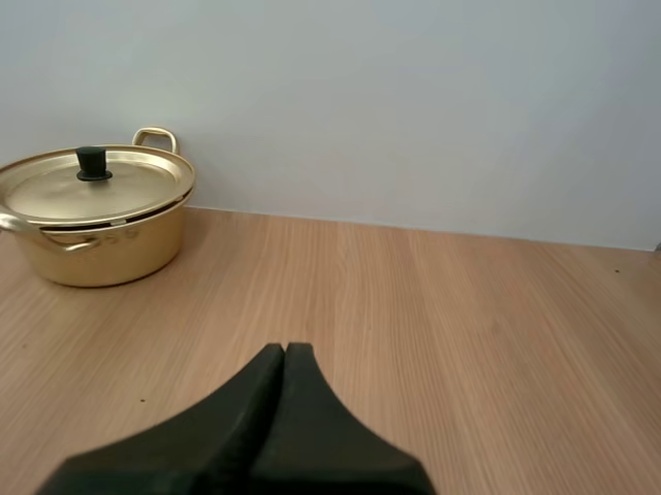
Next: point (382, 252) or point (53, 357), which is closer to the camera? point (53, 357)
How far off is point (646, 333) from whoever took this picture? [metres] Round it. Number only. 0.36
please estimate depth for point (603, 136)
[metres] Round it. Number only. 0.42
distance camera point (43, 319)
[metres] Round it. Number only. 0.30
